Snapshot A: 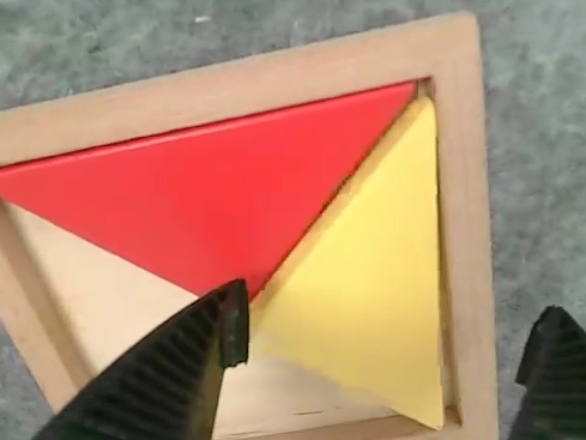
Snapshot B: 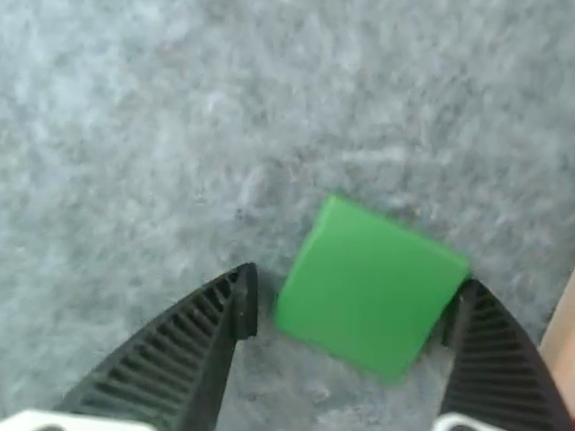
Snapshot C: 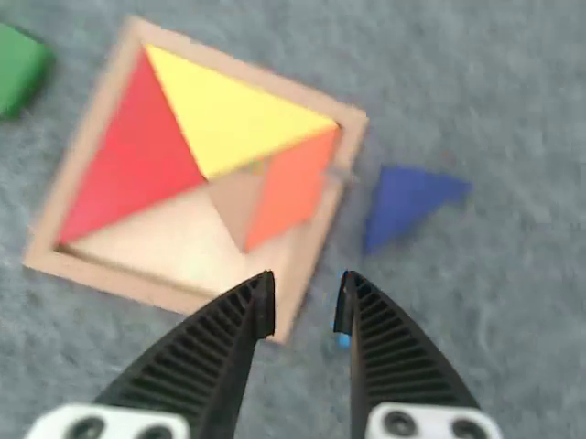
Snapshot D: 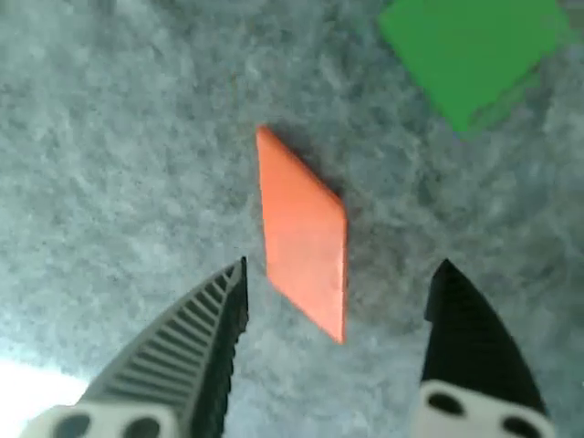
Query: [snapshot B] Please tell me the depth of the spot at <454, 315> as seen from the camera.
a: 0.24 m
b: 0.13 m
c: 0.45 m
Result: b: 0.13 m
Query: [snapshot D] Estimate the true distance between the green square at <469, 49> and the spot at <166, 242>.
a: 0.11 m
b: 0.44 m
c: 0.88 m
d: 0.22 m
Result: a: 0.11 m
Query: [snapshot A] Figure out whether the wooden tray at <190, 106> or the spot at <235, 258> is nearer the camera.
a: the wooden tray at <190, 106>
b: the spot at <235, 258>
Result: a: the wooden tray at <190, 106>
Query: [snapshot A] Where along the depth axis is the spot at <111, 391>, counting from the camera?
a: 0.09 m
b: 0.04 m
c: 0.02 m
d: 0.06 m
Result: a: 0.09 m
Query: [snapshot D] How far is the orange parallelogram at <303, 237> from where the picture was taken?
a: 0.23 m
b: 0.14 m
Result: b: 0.14 m
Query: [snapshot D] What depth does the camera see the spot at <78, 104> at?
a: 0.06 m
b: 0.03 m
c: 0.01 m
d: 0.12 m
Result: d: 0.12 m
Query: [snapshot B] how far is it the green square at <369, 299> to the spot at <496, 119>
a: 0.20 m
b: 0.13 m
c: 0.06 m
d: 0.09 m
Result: c: 0.06 m
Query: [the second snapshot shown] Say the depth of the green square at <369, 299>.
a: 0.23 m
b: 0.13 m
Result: b: 0.13 m
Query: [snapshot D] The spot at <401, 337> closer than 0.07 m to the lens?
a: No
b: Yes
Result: a: No
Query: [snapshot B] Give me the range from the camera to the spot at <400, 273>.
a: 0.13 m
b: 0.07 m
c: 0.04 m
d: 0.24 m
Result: a: 0.13 m
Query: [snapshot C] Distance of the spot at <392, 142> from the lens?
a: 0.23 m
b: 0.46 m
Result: a: 0.23 m
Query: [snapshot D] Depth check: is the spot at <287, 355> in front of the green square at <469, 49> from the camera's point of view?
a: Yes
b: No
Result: b: No
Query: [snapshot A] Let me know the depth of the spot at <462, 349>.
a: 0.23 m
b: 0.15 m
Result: b: 0.15 m
